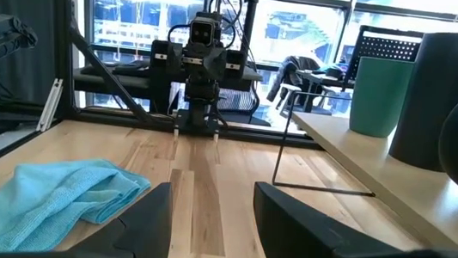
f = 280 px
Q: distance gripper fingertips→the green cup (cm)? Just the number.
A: 36.4
